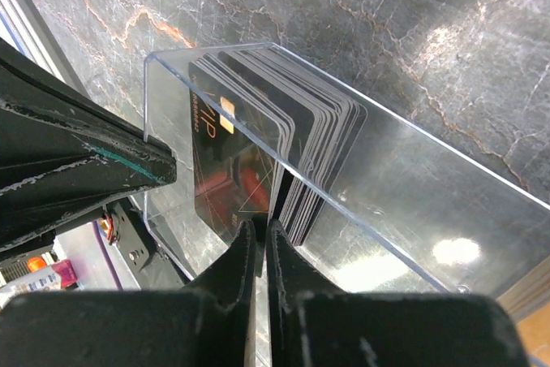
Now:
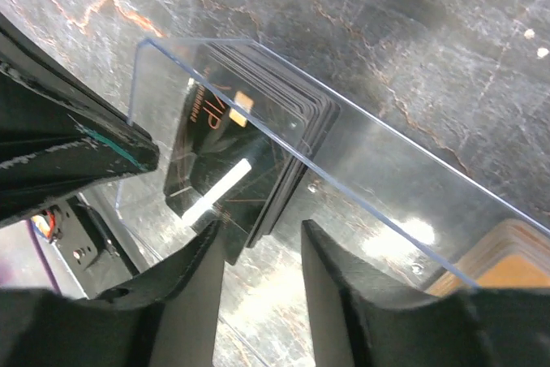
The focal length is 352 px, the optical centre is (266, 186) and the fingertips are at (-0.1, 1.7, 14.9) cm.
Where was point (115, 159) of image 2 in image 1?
[129, 174]
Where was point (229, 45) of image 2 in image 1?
[246, 51]
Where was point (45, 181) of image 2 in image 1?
[62, 198]
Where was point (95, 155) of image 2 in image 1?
[107, 171]
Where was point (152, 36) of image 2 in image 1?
[176, 47]
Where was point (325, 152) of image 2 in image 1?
[354, 158]
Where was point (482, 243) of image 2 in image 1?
[539, 270]
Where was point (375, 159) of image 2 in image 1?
[408, 166]
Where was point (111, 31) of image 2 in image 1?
[147, 43]
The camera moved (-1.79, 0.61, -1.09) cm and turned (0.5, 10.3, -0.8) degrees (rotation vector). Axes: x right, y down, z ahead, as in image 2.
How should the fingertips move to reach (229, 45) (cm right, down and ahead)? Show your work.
Match in image 1: (246, 51)
Lens distortion: small
Corrected for the turn = (246, 51) rotated by (-0.5, -10.3, 0.8) degrees = (183, 50)
Disparity in x = 183 - 229 = -46 px
Pixels from centre = 183 - 266 = -83 px
Depth = (focal length * move right - pixels from centre * move ahead) / disparity = (352 * (-1.79) - (-83) * (-1.09)) / (-46) = (-630.08 - 90.47) / (-46) = -720.55 / (-46) = 15.7 cm
Right of the camera = (x - centre x) * depth / focal length = (229 - 266) * 15.7 / 352 = -1.7 cm
Down from the camera = (y - centre y) * depth / focal length = (45 - 186) * 15.7 / 352 = -6.3 cm
Offset = (right, down, depth) - fingertips = (-1.7, -6.3, 15.7) - (-0.1, 1.7, 14.9) = (-1.6, -8.0, 0.8) cm
Would the fingertips close on that exact spot? no
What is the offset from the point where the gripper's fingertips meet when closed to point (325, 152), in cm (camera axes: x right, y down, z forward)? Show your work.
Match in image 1: (354, 158)
Lens distortion: small
Corrected for the turn = (354, 158) rotated by (-0.5, -10.3, 0.8) degrees = (289, 163)
Disparity in x = 289 - 325 = -36 px
Pixels from centre = 289 - 266 = 23 px
Depth = (focal length * move right - pixels from centre * move ahead) / disparity = (352 * (-1.79) - 23 * (-1.09)) / (-36) = (-630.08 - (-25.07)) / (-36) = -605.01 / (-36) = 16.8 cm
Right of the camera = (x - centre x) * depth / focal length = (325 - 266) * 16.8 / 352 = 2.8 cm
Down from the camera = (y - centre y) * depth / focal length = (152 - 186) * 16.8 / 352 = -1.6 cm
Offset = (right, down, depth) - fingertips = (2.8, -1.6, 16.8) - (-0.1, 1.7, 14.9) = (2.9, -3.3, 1.9) cm
Would the fingertips close on that exact spot? no
